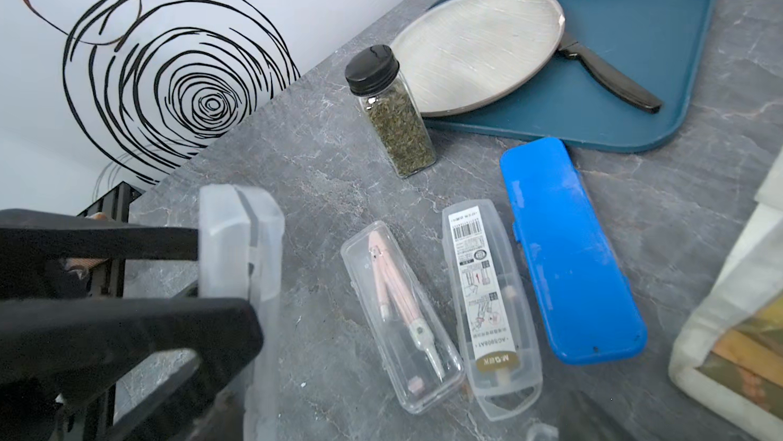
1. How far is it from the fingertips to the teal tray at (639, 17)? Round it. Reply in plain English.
The gap between the jaw tips and the teal tray is about 16 in.
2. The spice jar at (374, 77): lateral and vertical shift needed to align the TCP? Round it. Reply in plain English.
For the TCP to aim directly at the spice jar, the required in-plane correction is 1 in left and 2 in up.
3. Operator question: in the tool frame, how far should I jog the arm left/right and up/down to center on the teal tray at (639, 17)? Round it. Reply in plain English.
In the gripper frame, pointing the fingers straight at the teal tray at (639, 17) calls for a shift of 9 in right and 3 in up.
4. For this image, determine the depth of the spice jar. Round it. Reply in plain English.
The picture puts the spice jar at a depth of 11 in.
